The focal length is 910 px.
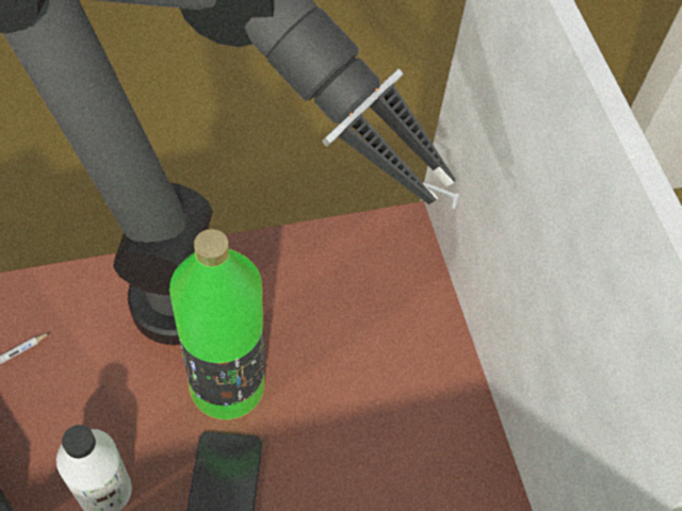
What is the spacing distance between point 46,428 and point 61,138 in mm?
1493

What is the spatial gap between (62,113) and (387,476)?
1.749 ft

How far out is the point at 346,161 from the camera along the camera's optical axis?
7.880 ft

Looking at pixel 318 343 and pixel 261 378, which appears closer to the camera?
pixel 261 378

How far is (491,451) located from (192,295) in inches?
16.55

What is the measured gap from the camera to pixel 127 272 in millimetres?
978

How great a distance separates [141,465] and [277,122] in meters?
1.555

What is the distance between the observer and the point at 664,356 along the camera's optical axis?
2.210 feet

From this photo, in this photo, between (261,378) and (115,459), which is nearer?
(115,459)

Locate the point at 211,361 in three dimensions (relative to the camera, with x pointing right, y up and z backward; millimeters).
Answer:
(-131, -107, -921)

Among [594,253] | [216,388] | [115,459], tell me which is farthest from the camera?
[216,388]

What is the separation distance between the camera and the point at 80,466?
88.0 centimetres

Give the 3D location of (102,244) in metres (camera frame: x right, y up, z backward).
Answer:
(-0.581, 0.027, -2.223)

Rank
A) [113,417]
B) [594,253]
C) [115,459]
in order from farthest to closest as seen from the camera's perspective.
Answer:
[113,417]
[115,459]
[594,253]

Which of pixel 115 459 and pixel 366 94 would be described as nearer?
pixel 366 94

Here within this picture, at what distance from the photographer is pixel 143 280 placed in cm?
98.8

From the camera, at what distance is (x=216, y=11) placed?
2.610ft

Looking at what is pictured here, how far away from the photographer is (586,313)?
79.2cm

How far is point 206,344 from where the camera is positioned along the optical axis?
35.00 inches

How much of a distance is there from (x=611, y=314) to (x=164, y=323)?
0.542 m

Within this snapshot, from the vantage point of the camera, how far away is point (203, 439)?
1.032m

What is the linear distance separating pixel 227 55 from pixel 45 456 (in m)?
1.743

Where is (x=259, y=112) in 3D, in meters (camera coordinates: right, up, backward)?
(-0.221, 0.389, -2.472)
